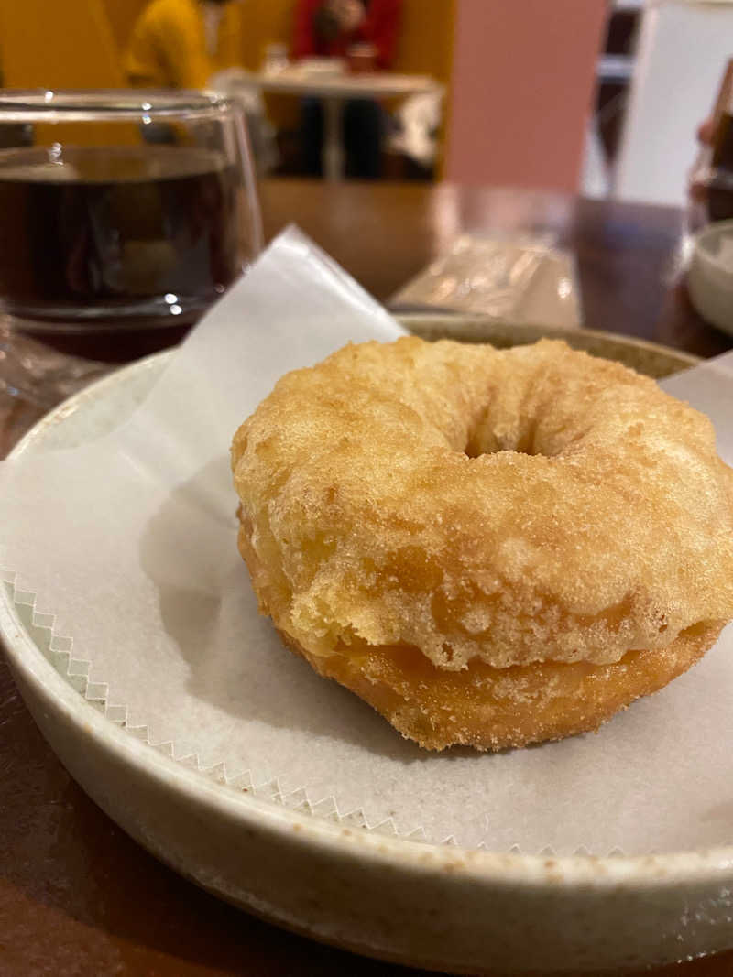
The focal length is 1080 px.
Tell me the distance between the spot at pixel <197, 129> and the wooden table at pixel <336, 98>.
A. 102.6 in B. 57.3 in
Answer: A.
What distance separates the wooden table at pixel <336, 98> from the camera?
A. 135.7 in B. 238.9 in
Answer: A.
Tell me if the spot at pixel <318, 548> is nearer to the camera than 12 in.
A. Yes B. No
Answer: B.
Which one is less deep in the scene, the spot at pixel <197, 129> or the spot at pixel <255, 753>?
A. the spot at pixel <197, 129> B. the spot at pixel <255, 753>
Answer: B.
What's the camera's distance to the spot at pixel <557, 548>?
A. 95.6 in B. 23.9 in C. 191.1 in D. 47.8 in
Answer: B.
Please estimate how far the spot at pixel <255, 753> lies from the spot at pixel <318, 548>.
A. 7.2 in B. 10.7 in C. 3.3 in D. 4.9 in
Answer: D.
